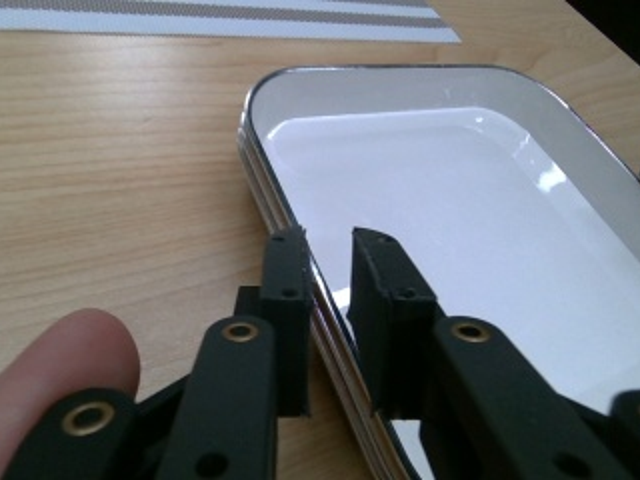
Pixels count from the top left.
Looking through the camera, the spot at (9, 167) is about 130 mm away.
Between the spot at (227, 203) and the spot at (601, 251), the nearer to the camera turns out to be the spot at (227, 203).
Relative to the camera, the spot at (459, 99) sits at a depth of 201 mm.
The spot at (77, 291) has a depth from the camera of 117 mm.
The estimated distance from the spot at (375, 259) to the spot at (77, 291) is 86 mm.
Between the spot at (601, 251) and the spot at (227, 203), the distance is 153 mm.
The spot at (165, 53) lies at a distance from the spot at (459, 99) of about 132 mm.
